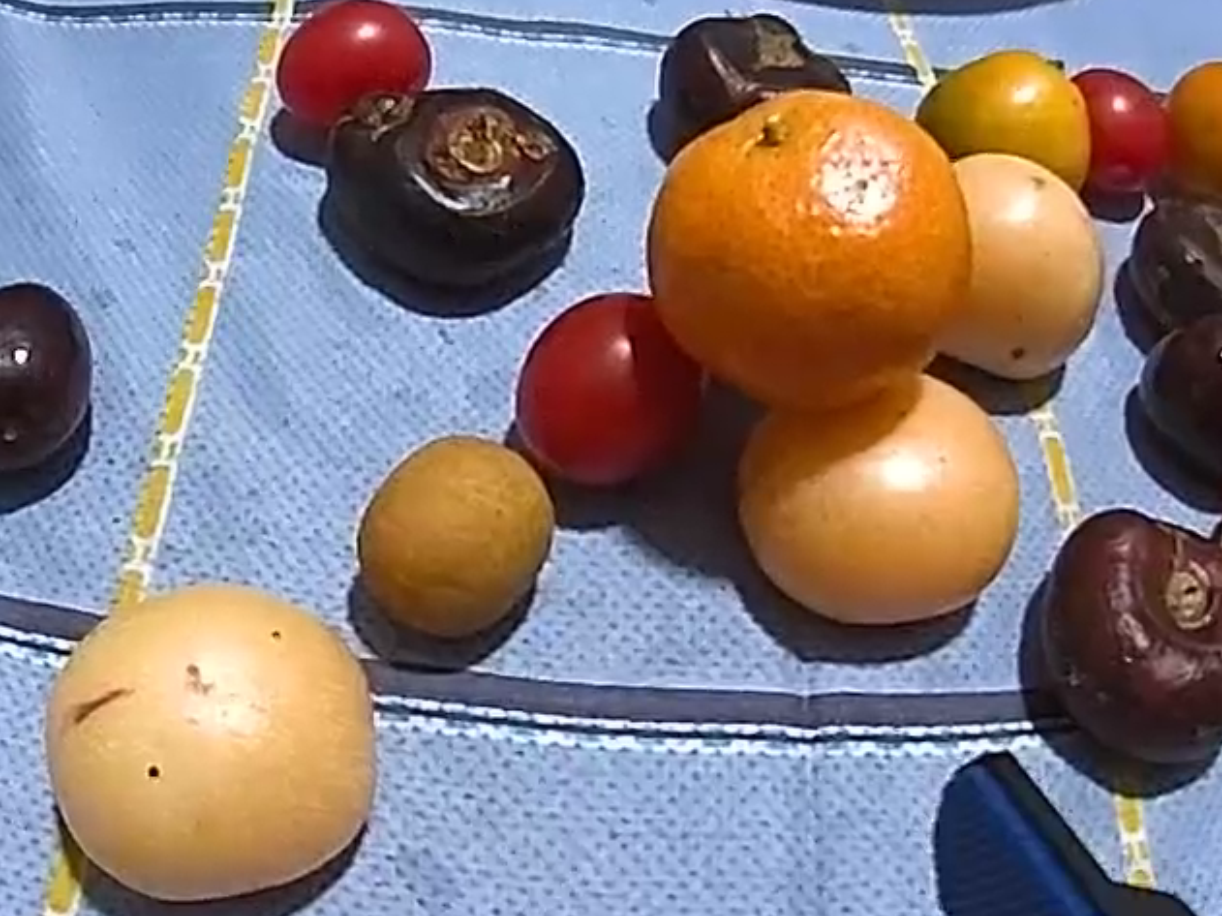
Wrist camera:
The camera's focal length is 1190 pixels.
**Question:** Which side of the image centre is crowded by the pale yellow fruit at column 208, row 731, right or left?
**Answer:** left

**Question:** In a swap of the pale yellow fruit at column 208, row 731 and the large orange at column 810, row 231, is the pale yellow fruit at column 208, row 731's trip across the image toward the right or left?
**Answer:** right

**Question:** After mirroring the image left-to-right, which would appear higher, the large orange at column 810, row 231 or the pale yellow fruit at column 208, row 731?
**Answer:** the large orange

**Question:** Should a rope on the large orange at column 810, row 231 be pulled rightwards to centre it in the frame?
**Answer:** no

**Question:** If a scanner read this picture from top to bottom, which of the pale yellow fruit at column 208, row 731 or the large orange at column 810, row 231 would get scanned last?
**Answer:** the pale yellow fruit

